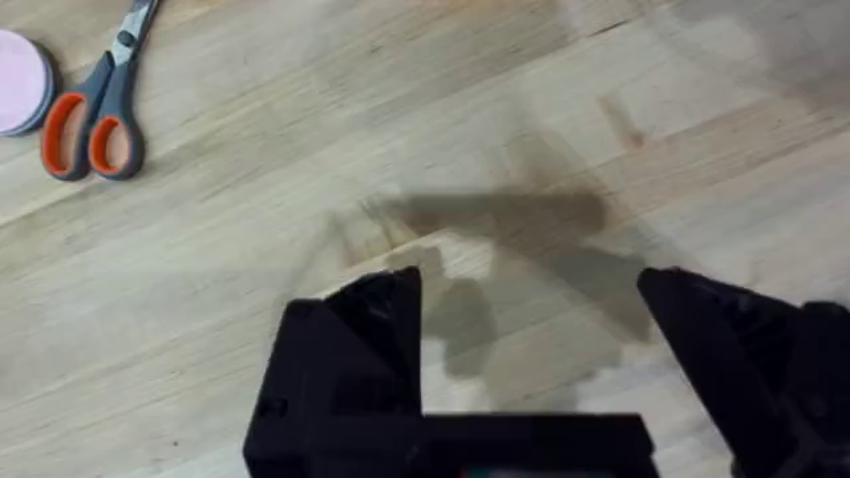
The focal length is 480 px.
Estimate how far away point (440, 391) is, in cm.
36.0
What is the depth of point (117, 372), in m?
0.378
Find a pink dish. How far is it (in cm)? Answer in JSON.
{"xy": [20, 86], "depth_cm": 37.5}
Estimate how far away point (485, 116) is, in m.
0.362
